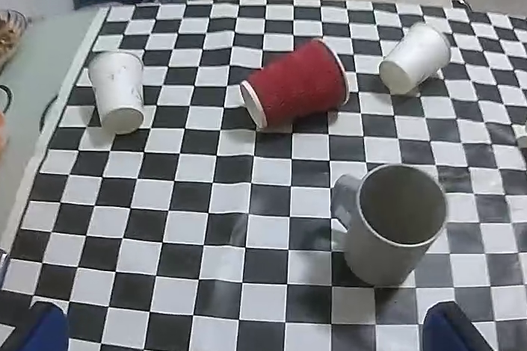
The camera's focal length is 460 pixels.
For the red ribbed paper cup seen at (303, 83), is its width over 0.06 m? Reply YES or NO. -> YES
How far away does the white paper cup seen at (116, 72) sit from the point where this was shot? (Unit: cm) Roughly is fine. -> Maybe 54 cm.
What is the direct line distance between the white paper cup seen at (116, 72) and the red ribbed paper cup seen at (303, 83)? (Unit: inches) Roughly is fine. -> Looks like 9 in.
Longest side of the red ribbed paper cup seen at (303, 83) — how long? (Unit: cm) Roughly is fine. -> I'd guess 12 cm.
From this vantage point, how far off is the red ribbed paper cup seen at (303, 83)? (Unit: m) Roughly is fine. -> Around 0.51 m.
